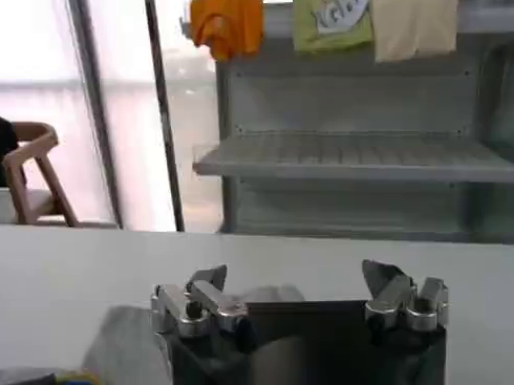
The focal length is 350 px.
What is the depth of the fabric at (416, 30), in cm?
80.5
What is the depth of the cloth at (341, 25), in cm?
83.4
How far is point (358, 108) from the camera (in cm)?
125.2
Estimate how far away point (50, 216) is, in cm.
160.4
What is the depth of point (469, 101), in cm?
119.1
